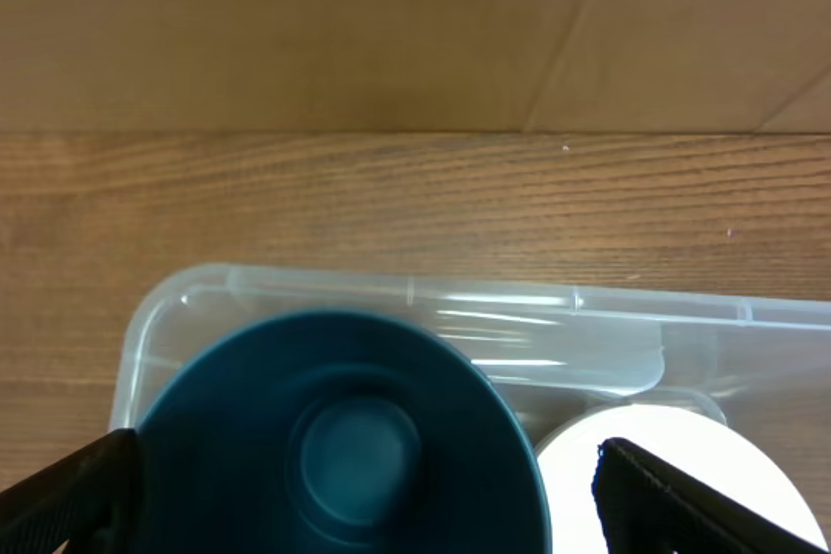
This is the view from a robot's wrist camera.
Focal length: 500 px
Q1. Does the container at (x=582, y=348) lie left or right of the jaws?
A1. right

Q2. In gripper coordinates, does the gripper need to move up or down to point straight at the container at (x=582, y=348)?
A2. down

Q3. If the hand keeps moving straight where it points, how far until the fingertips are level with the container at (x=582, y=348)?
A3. 7.4cm

